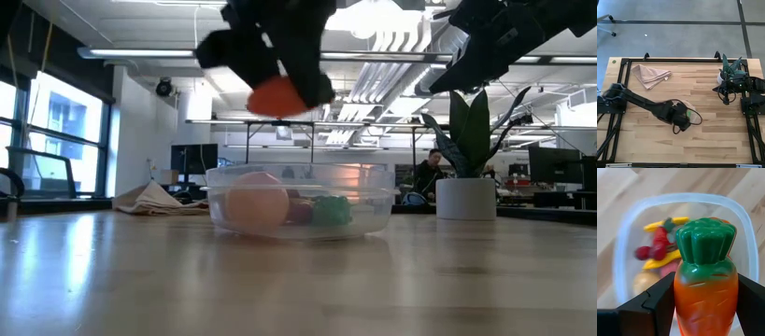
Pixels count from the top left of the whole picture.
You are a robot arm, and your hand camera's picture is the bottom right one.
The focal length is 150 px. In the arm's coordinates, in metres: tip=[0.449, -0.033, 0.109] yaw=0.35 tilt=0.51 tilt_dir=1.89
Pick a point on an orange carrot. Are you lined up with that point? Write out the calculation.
Orange carrot: at (705, 286)
Going straight down, the gripper lands at: (706, 279)
Gap right in the picture ≈ -0.004 m
Gap up in the picture ≈ -0.003 m
Picture right, in the arm's axes = (cos(yaw), sin(yaw)) = (cos(0.35), sin(0.35)) = (0.939, 0.343)
Picture up, in the arm's axes = (-sin(yaw), cos(yaw)) = (-0.343, 0.939)
Move = gap right × picture right + gap up × picture up = -0.004 × (0.939, 0.343) + (-0.003) × (-0.343, 0.939) = (-0.003, -0.004) m
New position = tip + move = (0.449, -0.033) + (-0.003, -0.004) = (0.446, -0.037) m
Distance to move = √((-0.003)² + (-0.004)²) = 0.005 m
Lined up (within 0.02 m)? 0.005 < 0.02, so yes
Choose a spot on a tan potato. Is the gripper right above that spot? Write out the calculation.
Tan potato: at (642, 281)
Going straight down, the gripper lands at: (706, 279)
Gap right in the picture ≈ -0.069 m
Gap up in the picture ≈ -0.003 m
Picture right, in the arm's axes = (cos(yaw), sin(yaw)) = (cos(0.35), sin(0.35)) = (0.939, 0.343)
Picture up, in the arm's axes = (-sin(yaw), cos(yaw)) = (-0.343, 0.939)
Move = gap right × picture right + gap up × picture up = -0.069 × (0.939, 0.343) + (-0.003) × (-0.343, 0.939) = (-0.064, -0.026) m
New position = tip + move = (0.449, -0.033) + (-0.064, -0.026) = (0.385, -0.059) m
Distance to move = √((-0.064)² + (-0.026)²) = 0.069 m
Lined up (within 0.02 m)? 0.069 ≥ 0.02, so no
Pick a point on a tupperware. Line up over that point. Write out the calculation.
Tupperware: at (746, 248)
Going straight down, the gripper lands at: (706, 279)
Gap right in the picture ≈ 0.074 m
Gap up in the picture ≈ 0.044 m
Picture right, in the arm's axes = (cos(yaw), sin(yaw)) = (cos(0.35), sin(0.35)) = (0.939, 0.343)
Picture up, in the arm's axes = (-sin(yaw), cos(yaw)) = (-0.343, 0.939)
Move = gap right × picture right + gap up × picture up = 0.074 × (0.939, 0.343) + 0.044 × (-0.343, 0.939) = (0.054, 0.067) m
New position = tip + move = (0.449, -0.033) + (0.054, 0.067) = (0.503, 0.034) m
Distance to move = √(0.054² + 0.067²) = 0.086 m
Lined up before moving (within 0.02 m)? 0.086 ≥ 0.02, so no
